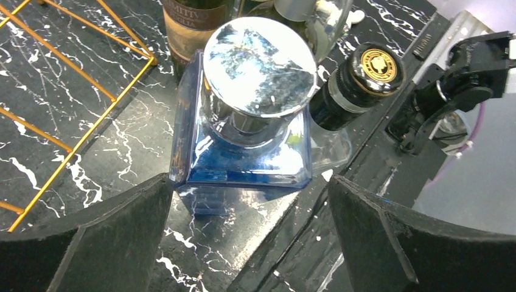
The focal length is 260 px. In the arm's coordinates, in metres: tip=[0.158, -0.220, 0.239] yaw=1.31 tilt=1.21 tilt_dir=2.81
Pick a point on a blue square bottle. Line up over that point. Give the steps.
Blue square bottle: at (243, 146)
Going straight down, the gripper lands at: (249, 179)
Offset right in the picture ~ -0.012 m
Offset up in the picture ~ 0.002 m
Picture right, in the arm's axes = (cos(yaw), sin(yaw)) = (cos(1.31), sin(1.31)) = (0.258, 0.966)
Picture up, in the arm's axes = (-sin(yaw), cos(yaw)) = (-0.966, 0.258)
Move = offset right * picture right + offset up * picture up = -0.012 * (0.258, 0.966) + 0.002 * (-0.966, 0.258) = (-0.005, -0.011) m
Goal = tip + move = (0.158, -0.220) + (-0.005, -0.011) = (0.153, -0.231) m
Length of the move = sqrt((-0.005)**2 + (-0.011)**2) = 0.012 m
Lined up already (within 0.02 m)? 0.012 < 0.02, so yes
